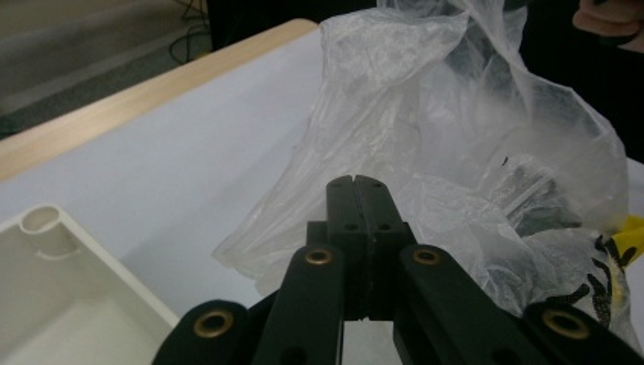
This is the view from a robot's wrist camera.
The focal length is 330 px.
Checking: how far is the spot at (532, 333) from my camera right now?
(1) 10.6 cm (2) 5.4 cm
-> 2
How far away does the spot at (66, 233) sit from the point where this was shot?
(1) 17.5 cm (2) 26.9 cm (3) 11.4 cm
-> 1
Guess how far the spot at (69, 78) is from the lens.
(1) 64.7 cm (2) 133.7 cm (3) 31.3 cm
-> 2
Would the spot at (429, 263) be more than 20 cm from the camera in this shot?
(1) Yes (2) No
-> 2
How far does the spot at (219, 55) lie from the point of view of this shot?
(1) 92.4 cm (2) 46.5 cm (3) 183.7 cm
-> 2
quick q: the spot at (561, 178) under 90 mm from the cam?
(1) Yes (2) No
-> 2
